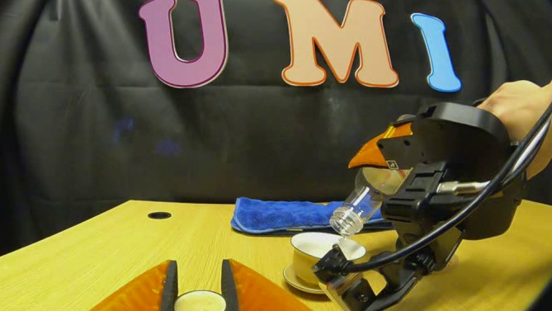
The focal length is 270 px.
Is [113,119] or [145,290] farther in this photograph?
[113,119]

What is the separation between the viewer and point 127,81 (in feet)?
1.963

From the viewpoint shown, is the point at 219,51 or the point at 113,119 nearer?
the point at 219,51

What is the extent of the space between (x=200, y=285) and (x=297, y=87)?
1.759 ft

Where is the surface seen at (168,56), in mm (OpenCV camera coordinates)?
(-263, -294, 594)

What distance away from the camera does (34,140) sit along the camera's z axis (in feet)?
1.434

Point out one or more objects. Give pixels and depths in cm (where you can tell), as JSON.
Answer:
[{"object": "towel", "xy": [279, 214], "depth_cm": 46.8}, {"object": "water bottle", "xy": [359, 207]}, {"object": "teacup", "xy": [314, 252], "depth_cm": 25.4}]

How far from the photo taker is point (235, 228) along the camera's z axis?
0.479 metres

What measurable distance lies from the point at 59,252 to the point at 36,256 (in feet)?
0.127

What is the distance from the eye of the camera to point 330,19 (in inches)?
24.56

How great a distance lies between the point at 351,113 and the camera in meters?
0.659

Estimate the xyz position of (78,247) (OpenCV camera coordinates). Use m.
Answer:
(-0.281, 0.166, 0.289)

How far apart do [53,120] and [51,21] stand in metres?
0.343

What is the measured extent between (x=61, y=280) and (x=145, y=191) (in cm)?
47.1

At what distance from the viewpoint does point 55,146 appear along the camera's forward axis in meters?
0.485

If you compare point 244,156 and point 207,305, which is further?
point 244,156

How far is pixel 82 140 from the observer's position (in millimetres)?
554

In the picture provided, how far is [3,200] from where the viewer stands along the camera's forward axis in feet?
1.206
